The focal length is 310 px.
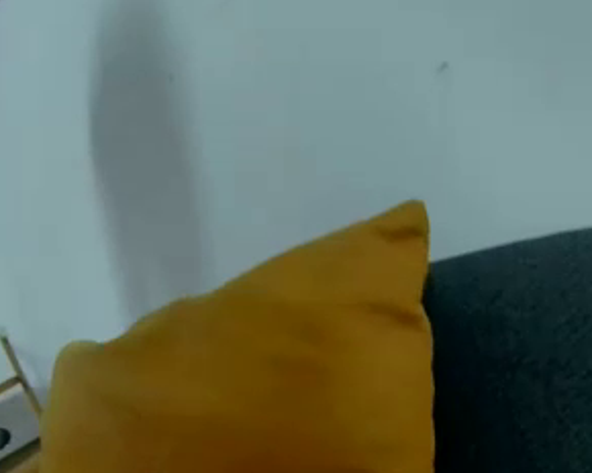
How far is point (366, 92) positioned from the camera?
0.769ft

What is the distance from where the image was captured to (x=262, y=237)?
30.3 centimetres

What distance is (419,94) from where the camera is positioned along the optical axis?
21.6cm

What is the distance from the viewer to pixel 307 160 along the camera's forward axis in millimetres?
268

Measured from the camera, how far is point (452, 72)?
0.202 meters

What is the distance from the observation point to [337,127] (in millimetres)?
250

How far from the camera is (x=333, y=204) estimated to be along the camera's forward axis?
0.262 meters

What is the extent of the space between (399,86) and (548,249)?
0.484ft

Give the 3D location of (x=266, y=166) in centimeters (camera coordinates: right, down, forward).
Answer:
(-2.6, -6.5, 28.9)

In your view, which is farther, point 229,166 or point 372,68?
point 229,166

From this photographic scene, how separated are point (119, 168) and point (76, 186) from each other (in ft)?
0.483

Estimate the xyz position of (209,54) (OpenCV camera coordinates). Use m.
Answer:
(-0.082, -0.187, 0.299)

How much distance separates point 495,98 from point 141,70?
36.9cm

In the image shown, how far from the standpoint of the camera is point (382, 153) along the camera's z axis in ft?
0.775

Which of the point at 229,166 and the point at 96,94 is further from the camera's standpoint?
the point at 96,94

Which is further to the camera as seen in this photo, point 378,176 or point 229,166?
point 229,166

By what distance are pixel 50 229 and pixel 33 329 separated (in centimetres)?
39.7

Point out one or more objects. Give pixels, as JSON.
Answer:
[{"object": "fabric", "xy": [225, 394]}]
